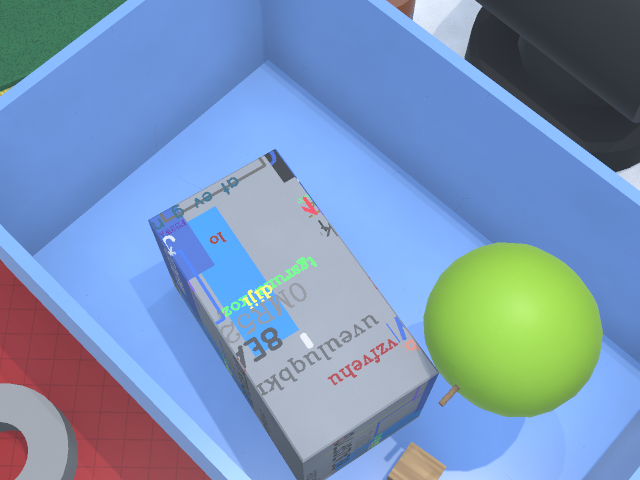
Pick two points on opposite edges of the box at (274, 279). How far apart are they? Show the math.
Actual size: about 14.8 cm
Opposite edges: (214, 183), (378, 443)
Size in pixels = sqrt((378 - 214)^2 + (443 - 183)^2) = 307 px
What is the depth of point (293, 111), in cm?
51.9
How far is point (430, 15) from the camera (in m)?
0.55
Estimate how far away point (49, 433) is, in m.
0.42
